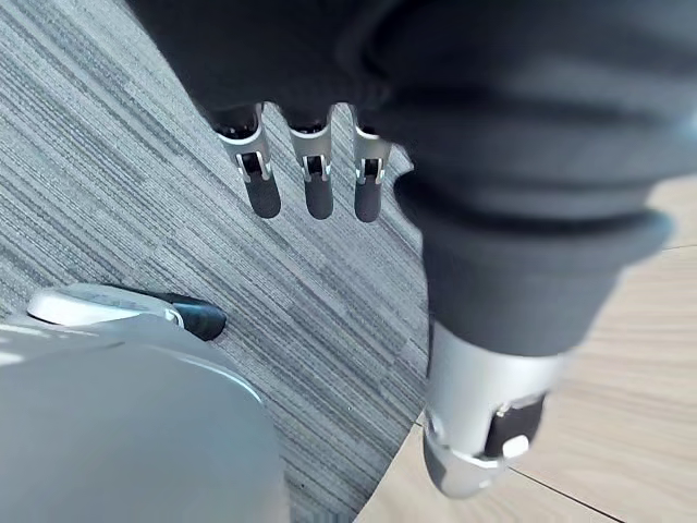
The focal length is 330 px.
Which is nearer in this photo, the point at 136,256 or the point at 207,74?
the point at 207,74

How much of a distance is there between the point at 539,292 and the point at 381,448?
2.256ft

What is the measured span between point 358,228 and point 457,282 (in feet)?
2.071

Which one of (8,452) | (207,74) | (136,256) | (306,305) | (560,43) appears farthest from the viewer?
(306,305)

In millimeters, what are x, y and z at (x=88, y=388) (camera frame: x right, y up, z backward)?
(-109, -48, -133)

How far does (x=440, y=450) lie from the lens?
3.12 inches

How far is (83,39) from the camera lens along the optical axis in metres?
0.526

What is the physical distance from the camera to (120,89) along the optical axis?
1.772ft

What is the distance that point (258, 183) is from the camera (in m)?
0.147

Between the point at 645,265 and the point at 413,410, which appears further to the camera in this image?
the point at 413,410

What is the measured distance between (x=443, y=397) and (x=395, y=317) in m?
0.639

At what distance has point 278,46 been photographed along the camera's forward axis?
5.3cm

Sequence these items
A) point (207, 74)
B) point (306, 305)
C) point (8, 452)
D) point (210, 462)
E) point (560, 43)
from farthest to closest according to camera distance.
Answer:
point (306, 305), point (210, 462), point (8, 452), point (207, 74), point (560, 43)

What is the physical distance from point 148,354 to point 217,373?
0.160 ft

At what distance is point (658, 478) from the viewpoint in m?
0.347

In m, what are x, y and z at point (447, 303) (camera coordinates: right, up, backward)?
(0.019, -0.007, -0.070)

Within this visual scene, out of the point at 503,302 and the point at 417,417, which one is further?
the point at 417,417

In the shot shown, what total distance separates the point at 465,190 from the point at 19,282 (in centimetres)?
63.5

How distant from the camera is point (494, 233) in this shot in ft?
0.197

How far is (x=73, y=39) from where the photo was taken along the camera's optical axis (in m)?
0.521

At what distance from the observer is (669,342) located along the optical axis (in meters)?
0.433

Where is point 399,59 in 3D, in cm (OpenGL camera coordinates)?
(0.5, 2.8, -4.5)

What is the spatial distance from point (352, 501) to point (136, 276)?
553mm
